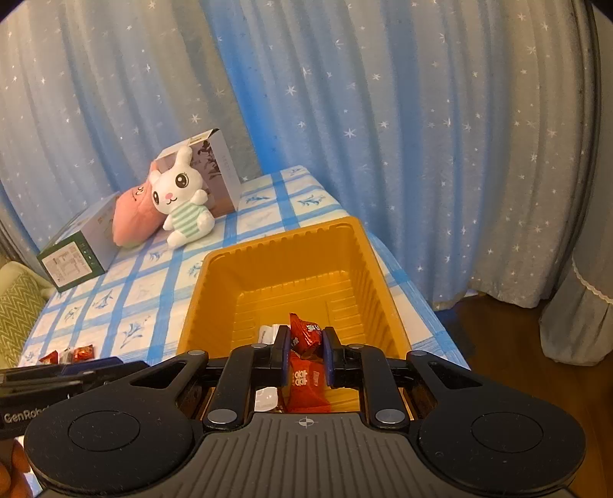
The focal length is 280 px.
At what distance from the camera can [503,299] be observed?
3.536ft

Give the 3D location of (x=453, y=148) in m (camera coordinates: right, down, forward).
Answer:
(0.443, -0.351, 0.725)

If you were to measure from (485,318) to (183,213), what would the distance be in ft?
3.997

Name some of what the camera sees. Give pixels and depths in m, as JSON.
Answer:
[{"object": "red candy", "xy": [305, 337], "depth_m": 0.134}]

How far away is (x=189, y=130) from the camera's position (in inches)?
26.78

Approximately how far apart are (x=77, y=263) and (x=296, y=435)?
0.753m

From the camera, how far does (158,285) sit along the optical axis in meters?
0.478

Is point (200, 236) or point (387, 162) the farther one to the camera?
point (387, 162)

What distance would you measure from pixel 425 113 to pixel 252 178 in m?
0.536

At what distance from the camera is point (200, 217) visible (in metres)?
0.536

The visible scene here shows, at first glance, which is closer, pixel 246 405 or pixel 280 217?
pixel 246 405

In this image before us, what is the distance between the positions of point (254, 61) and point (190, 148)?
340mm

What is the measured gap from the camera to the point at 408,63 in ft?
1.897

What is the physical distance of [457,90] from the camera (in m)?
0.618

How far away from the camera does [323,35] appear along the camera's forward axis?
0.551 meters

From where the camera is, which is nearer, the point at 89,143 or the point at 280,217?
the point at 280,217

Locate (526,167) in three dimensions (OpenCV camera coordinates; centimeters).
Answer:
(74.9, -33.4, 71.9)

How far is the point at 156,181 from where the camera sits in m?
0.534
